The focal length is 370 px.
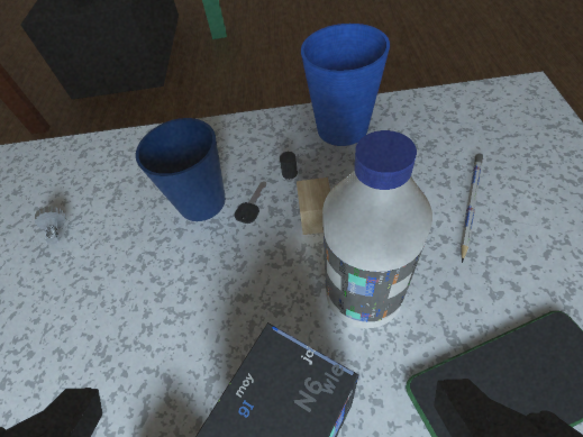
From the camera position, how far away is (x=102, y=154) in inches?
18.47

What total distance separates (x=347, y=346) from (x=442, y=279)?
4.06 inches

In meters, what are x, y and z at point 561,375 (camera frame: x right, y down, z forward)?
(0.190, 0.112, 0.270)

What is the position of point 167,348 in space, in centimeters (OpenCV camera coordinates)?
(-10.7, 11.2, 31.4)

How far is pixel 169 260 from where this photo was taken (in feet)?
1.20

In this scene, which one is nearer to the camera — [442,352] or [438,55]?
[442,352]

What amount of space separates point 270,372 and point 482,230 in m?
0.25

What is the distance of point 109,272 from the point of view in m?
0.36

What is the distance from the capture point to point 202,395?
28.9cm

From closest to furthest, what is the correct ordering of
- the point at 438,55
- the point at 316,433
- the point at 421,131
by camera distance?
the point at 316,433 < the point at 421,131 < the point at 438,55

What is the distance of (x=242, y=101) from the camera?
6.140 ft

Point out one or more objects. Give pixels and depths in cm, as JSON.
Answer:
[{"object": "block", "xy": [312, 203], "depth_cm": 34.2}, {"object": "bottle", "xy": [374, 231], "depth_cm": 20.8}, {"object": "box", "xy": [273, 420], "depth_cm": 19.0}, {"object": "cup", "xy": [178, 155], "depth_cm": 38.4}, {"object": "cap", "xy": [288, 165], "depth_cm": 39.6}, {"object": "phone", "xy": [526, 378], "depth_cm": 27.1}]

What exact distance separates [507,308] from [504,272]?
3.3cm

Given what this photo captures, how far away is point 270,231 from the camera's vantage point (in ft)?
1.23

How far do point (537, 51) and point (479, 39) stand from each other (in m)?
0.27

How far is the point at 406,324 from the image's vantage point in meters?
0.31

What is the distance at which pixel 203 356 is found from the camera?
0.31 m
